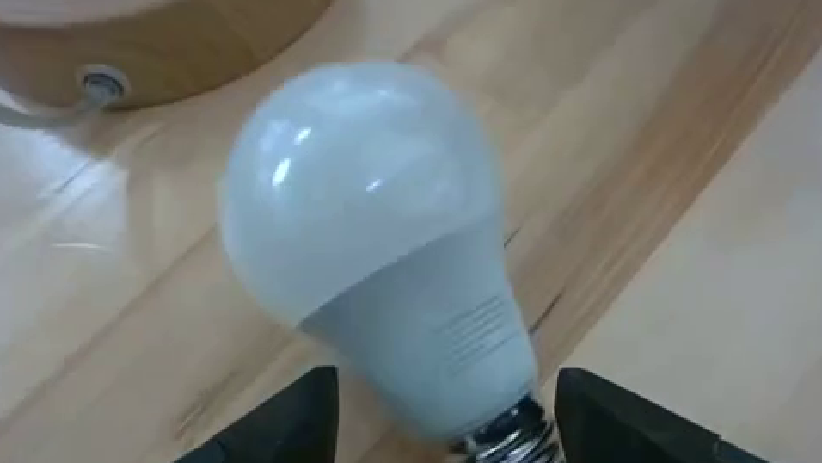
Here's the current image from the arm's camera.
(1) Quick one: in the hand's frame, is the bulb at pixel column 361, row 209 up or down from the tool line, and how far? Report lengths in cm. Use signs: + is down.
Solution: -3.6
(2) The bulb at pixel column 361, row 209 - right of the hand or not?
Solution: nope
